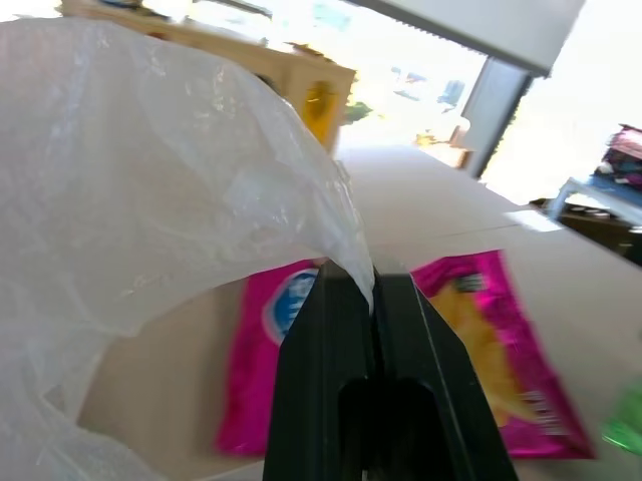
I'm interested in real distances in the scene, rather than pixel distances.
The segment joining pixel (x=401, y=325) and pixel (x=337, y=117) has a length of 17.9 in.
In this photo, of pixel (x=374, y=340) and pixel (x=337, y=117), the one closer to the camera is pixel (x=374, y=340).
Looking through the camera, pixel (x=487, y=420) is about 2.2 in away.
